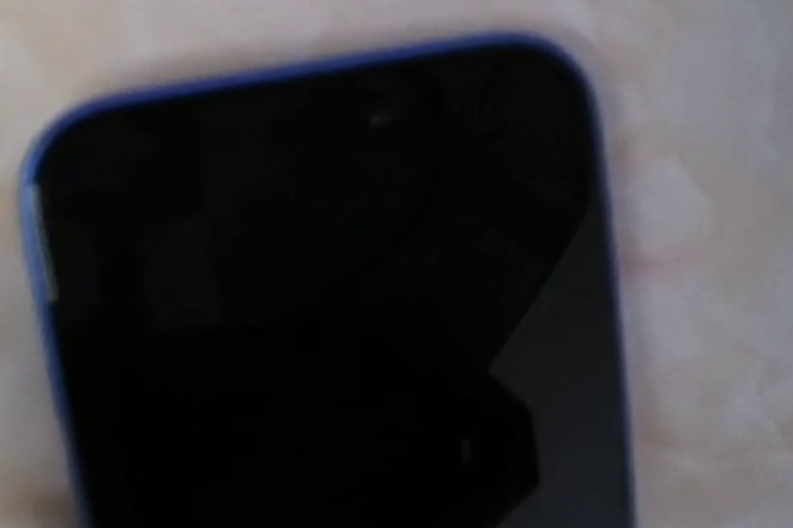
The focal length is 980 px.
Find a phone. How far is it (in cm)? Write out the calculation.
Position in the image: (325, 277)
Edge pixels: (55, 384), (619, 333)
Apparent span = √((619 − 55)² + (384 − 333)²) = 566 px
Physical span ≈ 7.3 cm
Distance from the camera = focal length × physical span ÷ apparent span = 980 × 7.3 ÷ 566 = 12.6 cm
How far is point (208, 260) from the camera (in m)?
0.115
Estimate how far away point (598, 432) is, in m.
0.127
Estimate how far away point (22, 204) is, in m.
0.113
